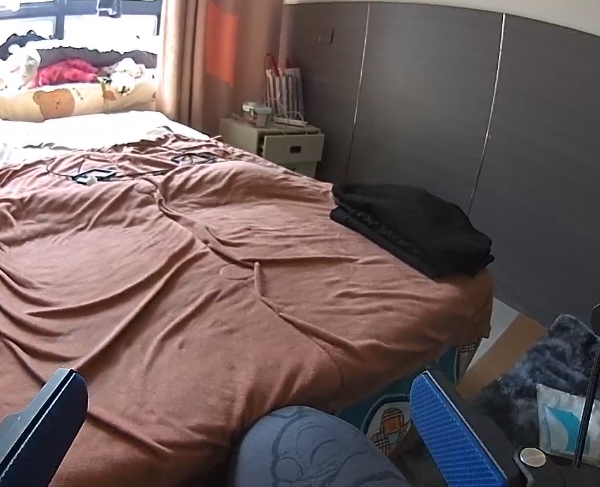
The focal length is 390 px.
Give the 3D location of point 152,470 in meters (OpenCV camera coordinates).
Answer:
(-0.122, 0.198, 0.277)

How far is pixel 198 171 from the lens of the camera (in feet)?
3.080

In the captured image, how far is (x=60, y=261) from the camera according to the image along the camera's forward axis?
0.539 m

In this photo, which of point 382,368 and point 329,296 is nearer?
point 382,368

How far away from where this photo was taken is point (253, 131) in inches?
70.16

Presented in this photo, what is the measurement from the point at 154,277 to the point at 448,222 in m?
0.573

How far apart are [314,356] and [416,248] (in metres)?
0.338

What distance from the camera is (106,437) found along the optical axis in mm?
284

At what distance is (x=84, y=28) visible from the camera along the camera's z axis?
79.29 inches

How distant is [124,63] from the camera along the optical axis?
1.730 m

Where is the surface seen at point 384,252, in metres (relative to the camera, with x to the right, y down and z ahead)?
(0.162, 0.016, 0.732)

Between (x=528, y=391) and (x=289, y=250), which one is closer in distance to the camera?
(x=289, y=250)

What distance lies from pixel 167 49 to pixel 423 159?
1.321 m

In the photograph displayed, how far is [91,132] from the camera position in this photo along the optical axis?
4.134ft

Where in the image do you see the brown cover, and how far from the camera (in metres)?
(90,262), 0.548 metres

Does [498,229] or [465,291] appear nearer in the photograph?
[465,291]

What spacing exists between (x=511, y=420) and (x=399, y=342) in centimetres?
64.1

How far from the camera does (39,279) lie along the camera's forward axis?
47.7 cm
